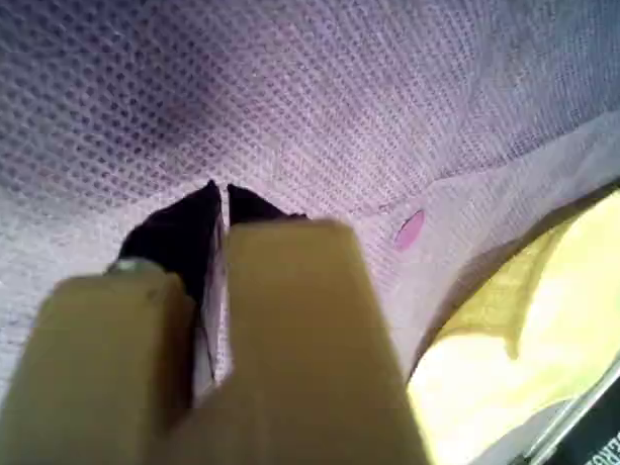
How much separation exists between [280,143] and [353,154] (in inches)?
0.69

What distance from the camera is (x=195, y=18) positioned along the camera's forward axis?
66 millimetres

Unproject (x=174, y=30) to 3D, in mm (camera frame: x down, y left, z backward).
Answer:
(-25, 17, -65)

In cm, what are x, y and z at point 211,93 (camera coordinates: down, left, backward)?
(-1.9, 1.4, -7.3)

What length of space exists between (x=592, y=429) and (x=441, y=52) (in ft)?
2.633

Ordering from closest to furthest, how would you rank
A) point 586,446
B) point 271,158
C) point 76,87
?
point 76,87
point 271,158
point 586,446

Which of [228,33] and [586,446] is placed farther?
[586,446]

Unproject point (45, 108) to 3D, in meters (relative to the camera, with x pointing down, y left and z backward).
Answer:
(-0.015, 0.032, -0.063)

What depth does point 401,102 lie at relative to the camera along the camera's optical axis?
96 mm

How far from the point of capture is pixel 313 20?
0.245 ft

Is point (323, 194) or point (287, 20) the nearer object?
point (287, 20)

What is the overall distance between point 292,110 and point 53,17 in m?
0.036

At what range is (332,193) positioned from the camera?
10.2 centimetres

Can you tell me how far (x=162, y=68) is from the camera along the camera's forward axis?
0.067 m

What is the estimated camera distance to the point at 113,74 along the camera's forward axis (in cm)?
6.5

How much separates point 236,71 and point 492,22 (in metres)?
0.052

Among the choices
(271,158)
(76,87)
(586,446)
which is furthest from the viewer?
(586,446)

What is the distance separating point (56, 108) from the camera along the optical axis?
0.208 feet

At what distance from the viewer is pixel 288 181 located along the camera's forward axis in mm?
92

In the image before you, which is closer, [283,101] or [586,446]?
[283,101]

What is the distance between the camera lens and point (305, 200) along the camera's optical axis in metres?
0.098

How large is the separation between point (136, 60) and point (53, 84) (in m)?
0.010
